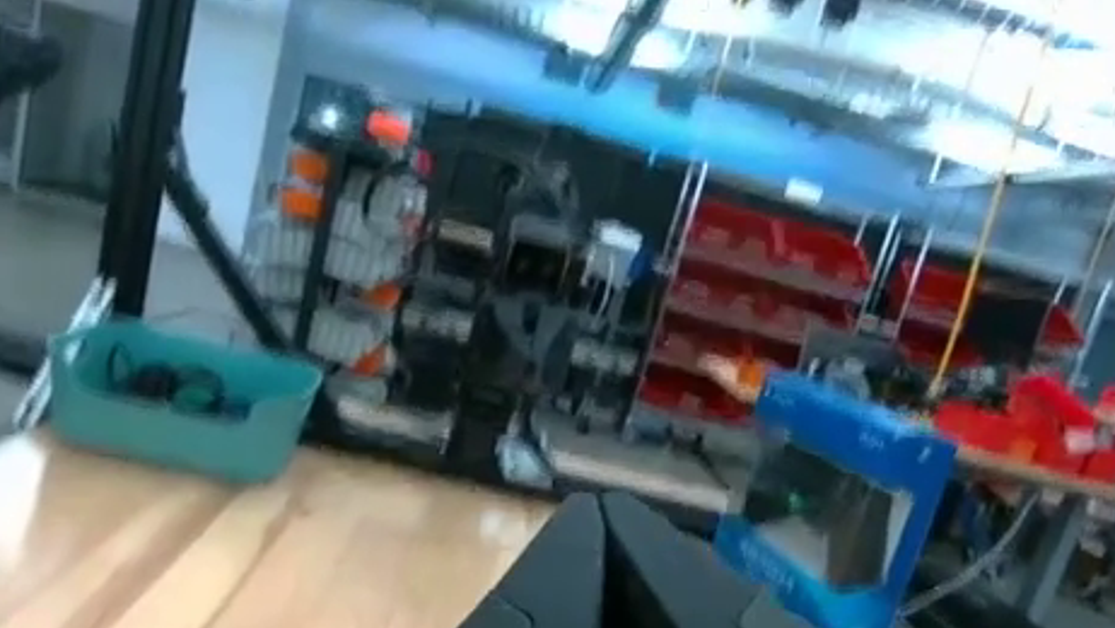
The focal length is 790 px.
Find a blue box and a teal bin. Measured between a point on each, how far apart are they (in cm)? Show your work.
Blue box: at (821, 535), depth ≈ 61.6 cm
Teal bin: at (237, 450), depth ≈ 59.6 cm
Difference in the image plane ≈ 45.9 cm
Depth difference = 61.6 − 59.6 = 2.0 cm
Distance = √(difference in the image plane² + depth difference²) = √(45.9² + 2.0²) = 45.9 cm
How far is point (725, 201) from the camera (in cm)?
390.7
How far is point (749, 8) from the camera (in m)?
4.081
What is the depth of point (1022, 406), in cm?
247.1
